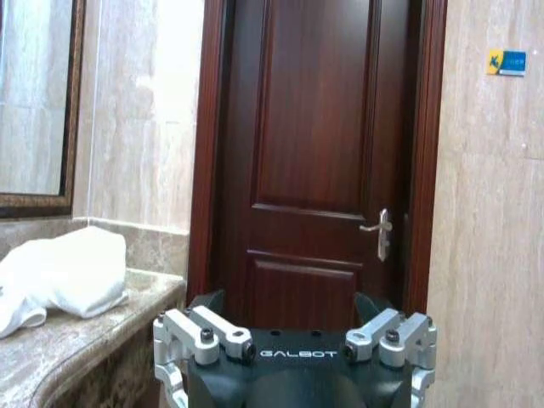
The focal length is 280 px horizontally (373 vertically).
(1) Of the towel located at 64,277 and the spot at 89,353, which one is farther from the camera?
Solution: The more distant is the towel located at 64,277.
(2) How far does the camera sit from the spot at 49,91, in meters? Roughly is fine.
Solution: That's 0.96 m.
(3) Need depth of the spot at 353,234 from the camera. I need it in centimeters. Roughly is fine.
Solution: About 103 cm from the camera.
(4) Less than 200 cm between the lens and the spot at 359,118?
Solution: yes
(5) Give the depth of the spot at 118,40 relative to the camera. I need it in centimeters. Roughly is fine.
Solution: I'd say 98 cm.
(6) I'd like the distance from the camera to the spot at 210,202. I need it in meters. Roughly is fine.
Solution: It's 0.95 m away.
